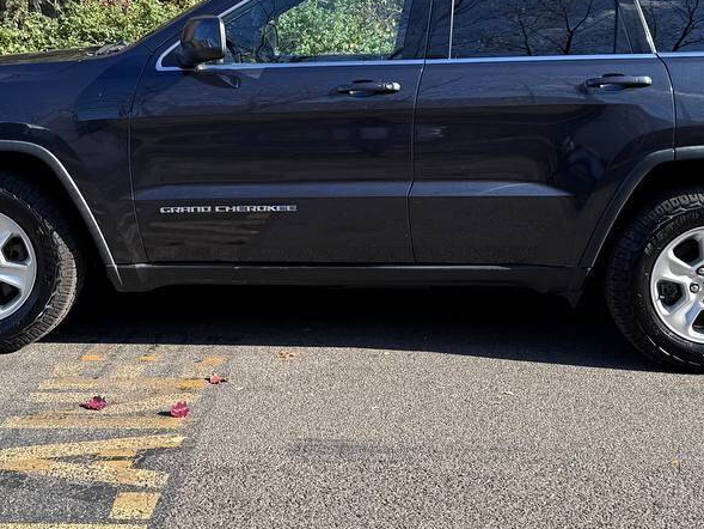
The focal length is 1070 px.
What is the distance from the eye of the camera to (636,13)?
183 inches

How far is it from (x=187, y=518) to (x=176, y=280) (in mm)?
1677

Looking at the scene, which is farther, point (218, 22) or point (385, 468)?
point (218, 22)

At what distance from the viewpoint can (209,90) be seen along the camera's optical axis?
15.3 ft

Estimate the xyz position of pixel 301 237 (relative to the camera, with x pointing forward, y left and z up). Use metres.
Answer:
(4.76, 0.22, 0.12)

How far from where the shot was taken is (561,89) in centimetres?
455

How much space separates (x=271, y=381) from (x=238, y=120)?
1.14 metres

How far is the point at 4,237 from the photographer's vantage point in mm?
4878

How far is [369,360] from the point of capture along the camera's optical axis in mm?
4940

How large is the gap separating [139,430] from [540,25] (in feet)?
7.94

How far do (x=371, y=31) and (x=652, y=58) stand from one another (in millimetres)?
1246

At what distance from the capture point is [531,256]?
4.72 metres

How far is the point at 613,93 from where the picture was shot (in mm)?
4540

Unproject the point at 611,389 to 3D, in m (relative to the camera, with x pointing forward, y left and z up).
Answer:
(4.58, -1.10, -0.53)

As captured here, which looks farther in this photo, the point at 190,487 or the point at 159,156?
the point at 159,156

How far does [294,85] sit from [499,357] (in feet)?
5.16

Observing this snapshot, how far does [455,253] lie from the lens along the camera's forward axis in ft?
15.5

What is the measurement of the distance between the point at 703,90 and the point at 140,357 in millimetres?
2784

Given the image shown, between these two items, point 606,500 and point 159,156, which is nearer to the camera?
point 606,500

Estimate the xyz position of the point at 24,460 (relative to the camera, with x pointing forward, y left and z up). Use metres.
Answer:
(3.82, 1.15, -0.68)

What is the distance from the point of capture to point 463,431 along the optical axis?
4.11 m
